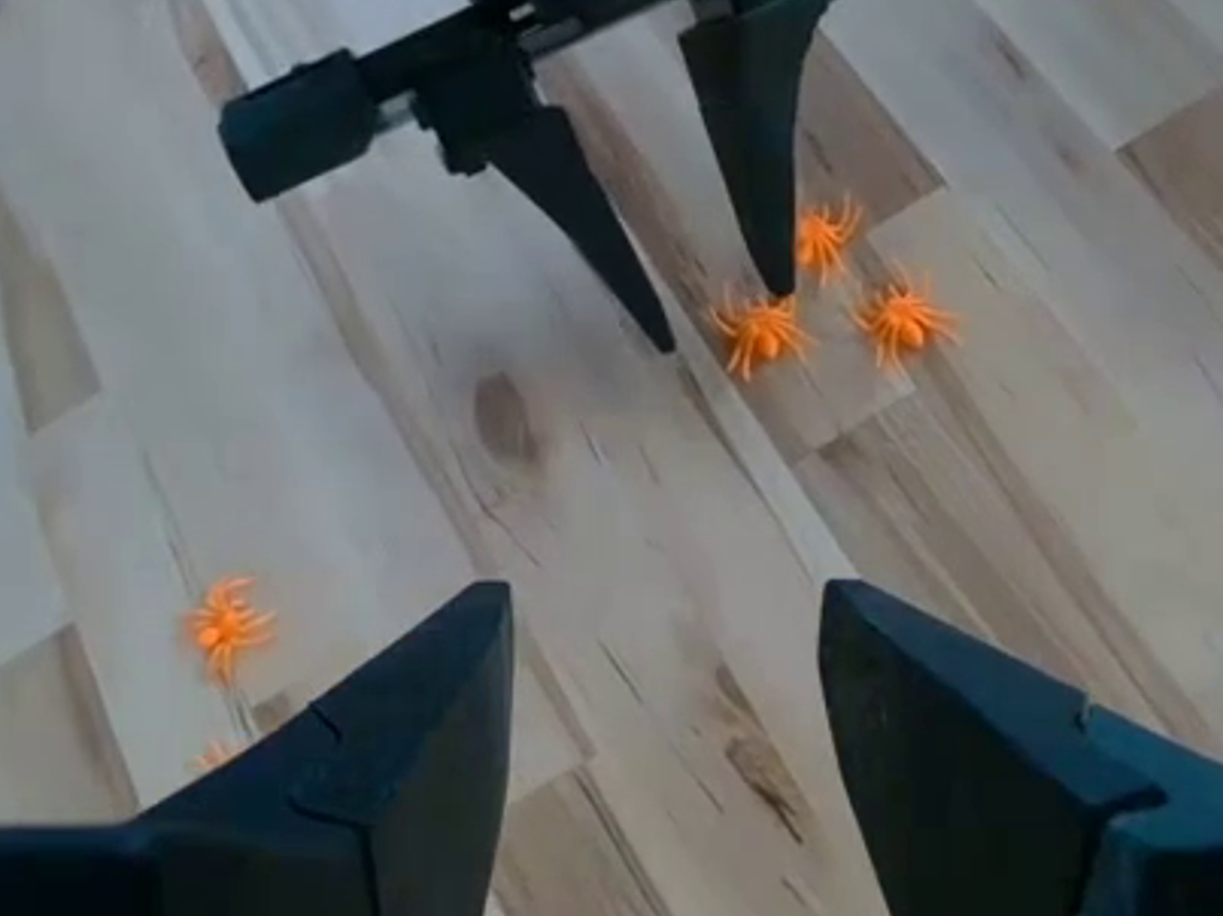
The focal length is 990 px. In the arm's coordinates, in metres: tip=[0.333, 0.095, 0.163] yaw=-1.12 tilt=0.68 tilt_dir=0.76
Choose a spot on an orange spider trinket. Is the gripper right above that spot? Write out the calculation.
Orange spider trinket: at (896, 316)
Where the gripper would land: (781, 690)
Gap right in the image: about 0.040 m
Gap up in the image: about 0.106 m
Image right, in the arm's axes = (cos(yaw), sin(yaw)) = (cos(-1.12), sin(-1.12)) = (0.436, -0.900)
Image up, in the arm's axes = (-sin(yaw), cos(yaw)) = (0.900, 0.436)
Move = gap right * image right + gap up * image up = 0.040 * (0.436, -0.900) + 0.106 * (0.900, 0.436) = (0.113, 0.010) m
Goal = tip + move = (0.333, 0.095) + (0.113, 0.010) = (0.446, 0.105) m
Length of the move = sqrt(0.113^2 + 0.010^2) = 0.113 m
Lined up (within 0.02 m)? 0.113 >= 0.02, so no
